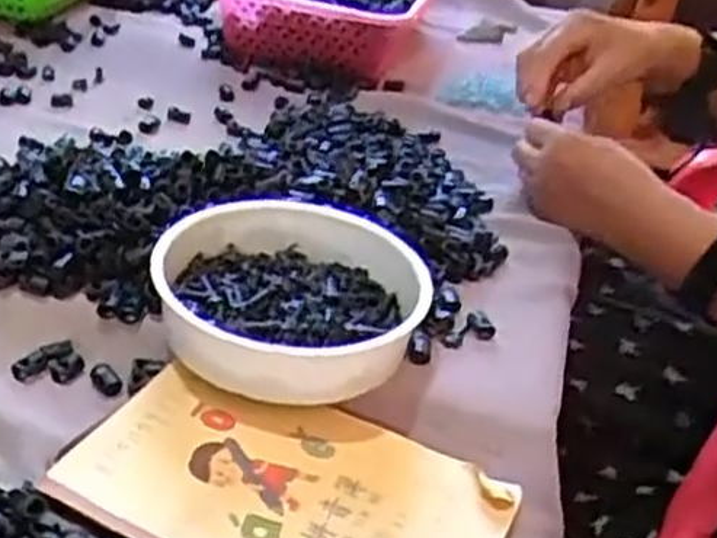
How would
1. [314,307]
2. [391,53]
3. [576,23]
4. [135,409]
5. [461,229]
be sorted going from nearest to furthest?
[135,409] < [314,307] < [461,229] < [576,23] < [391,53]

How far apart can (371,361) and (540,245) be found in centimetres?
26.2

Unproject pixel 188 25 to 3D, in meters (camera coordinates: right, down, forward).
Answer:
(-0.189, -0.269, 1.042)

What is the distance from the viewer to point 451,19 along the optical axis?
1228mm

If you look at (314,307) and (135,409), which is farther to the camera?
(314,307)

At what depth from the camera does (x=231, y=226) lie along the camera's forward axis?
61.4 centimetres

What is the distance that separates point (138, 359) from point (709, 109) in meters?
0.63

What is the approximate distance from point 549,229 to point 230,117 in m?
0.29

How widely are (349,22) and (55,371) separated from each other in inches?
20.65

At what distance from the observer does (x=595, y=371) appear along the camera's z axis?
81.3cm

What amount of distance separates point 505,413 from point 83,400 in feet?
0.80

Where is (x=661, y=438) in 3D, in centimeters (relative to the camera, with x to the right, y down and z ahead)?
(23.8, 13.6, 78.3)

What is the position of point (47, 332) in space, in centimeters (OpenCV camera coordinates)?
(-19.2, 3.9, 56.6)

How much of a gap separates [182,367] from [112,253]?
0.349 ft

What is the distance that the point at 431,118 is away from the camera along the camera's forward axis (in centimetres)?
90.6

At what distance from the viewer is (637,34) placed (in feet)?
2.66

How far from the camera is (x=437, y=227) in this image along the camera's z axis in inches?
27.15

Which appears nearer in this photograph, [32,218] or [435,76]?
[32,218]

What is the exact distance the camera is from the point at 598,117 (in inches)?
35.19

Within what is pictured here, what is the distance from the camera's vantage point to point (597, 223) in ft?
2.48

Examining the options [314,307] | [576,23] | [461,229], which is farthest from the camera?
[576,23]

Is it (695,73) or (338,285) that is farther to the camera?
(695,73)

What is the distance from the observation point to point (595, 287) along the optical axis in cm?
89.5
